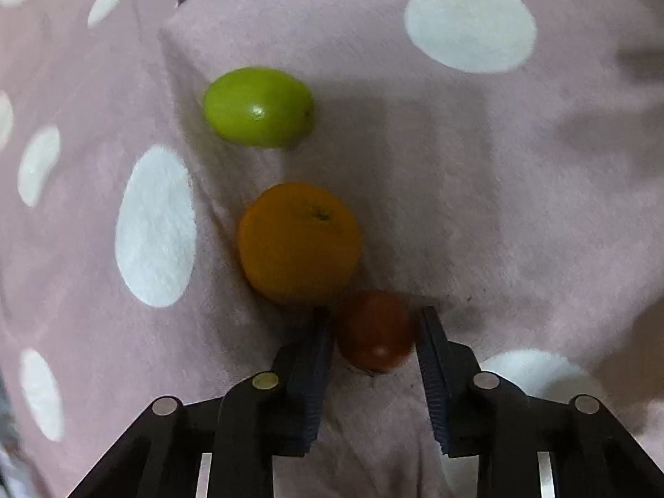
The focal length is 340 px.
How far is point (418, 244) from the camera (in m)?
0.13
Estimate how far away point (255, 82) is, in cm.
12.0
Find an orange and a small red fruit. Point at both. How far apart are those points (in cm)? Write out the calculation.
Orange: pixel (299, 243), depth ≈ 9.8 cm
Small red fruit: pixel (374, 332), depth ≈ 10.4 cm
Gap across the image ≈ 3.6 cm
Depth gap = 10.4 − 9.8 = 0.6 cm
Distance = √(gap across the image² + depth gap²) = √(3.6² + 0.6²) = 3.6 cm
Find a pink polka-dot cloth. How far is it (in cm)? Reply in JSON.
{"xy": [514, 193], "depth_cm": 12.7}
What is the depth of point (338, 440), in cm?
9.8
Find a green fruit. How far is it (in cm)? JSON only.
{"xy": [258, 114], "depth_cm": 12.1}
